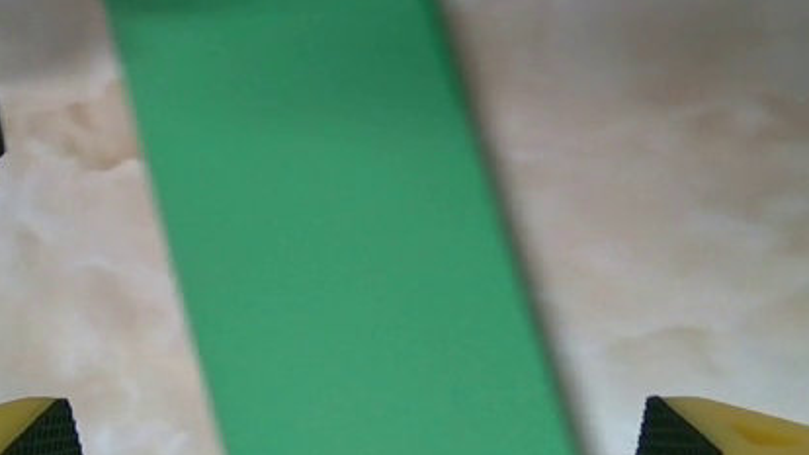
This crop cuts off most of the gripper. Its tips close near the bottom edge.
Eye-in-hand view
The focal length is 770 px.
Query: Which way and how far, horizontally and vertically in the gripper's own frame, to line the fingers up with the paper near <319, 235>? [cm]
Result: left 0.9 cm, down 2.4 cm
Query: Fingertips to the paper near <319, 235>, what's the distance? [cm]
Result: 8.7 cm
